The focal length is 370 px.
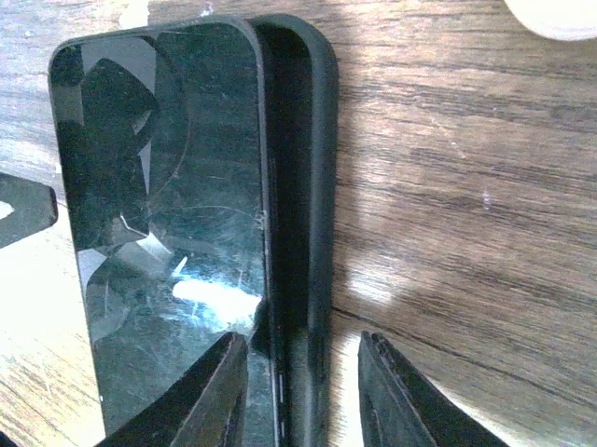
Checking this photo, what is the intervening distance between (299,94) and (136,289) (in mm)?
77

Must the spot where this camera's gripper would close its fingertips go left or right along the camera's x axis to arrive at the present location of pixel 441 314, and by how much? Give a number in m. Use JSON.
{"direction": "right", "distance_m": 0.035}

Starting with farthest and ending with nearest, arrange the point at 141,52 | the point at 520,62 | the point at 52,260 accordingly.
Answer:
1. the point at 52,260
2. the point at 141,52
3. the point at 520,62

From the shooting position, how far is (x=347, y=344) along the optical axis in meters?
0.106

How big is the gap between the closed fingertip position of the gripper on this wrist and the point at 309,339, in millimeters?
7

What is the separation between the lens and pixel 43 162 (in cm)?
16.5

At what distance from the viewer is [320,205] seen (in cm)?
9.2

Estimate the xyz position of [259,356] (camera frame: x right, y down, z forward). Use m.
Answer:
(-0.010, 0.037, 0.101)

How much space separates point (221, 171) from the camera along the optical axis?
0.304 ft

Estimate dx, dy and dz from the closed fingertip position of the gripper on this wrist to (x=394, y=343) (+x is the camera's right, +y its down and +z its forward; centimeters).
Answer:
(2.5, -0.2, 0.4)

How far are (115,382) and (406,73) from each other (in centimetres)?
13.4

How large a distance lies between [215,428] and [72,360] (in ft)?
0.521

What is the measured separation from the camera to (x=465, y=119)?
0.267 feet

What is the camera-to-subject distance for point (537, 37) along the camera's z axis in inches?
2.86

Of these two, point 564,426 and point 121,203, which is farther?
point 121,203

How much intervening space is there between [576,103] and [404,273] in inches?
2.02

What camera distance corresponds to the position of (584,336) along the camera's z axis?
0.078 m

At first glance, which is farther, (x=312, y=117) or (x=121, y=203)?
(x=121, y=203)

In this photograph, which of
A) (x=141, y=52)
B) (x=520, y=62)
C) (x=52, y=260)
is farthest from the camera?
(x=52, y=260)

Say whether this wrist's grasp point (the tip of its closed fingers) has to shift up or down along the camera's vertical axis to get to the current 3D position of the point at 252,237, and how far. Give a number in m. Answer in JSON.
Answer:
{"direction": "up", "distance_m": 0.031}

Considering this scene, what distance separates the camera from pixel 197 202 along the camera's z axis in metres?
0.098

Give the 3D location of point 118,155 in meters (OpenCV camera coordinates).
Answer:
(-0.052, -0.020, 0.105)

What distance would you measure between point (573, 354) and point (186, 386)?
82mm

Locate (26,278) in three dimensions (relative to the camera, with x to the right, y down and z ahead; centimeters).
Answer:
(-14.5, 3.0, 19.3)

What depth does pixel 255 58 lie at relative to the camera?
8.3 centimetres

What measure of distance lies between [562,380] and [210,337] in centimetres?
8.9

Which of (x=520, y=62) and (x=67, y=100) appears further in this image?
(x=67, y=100)
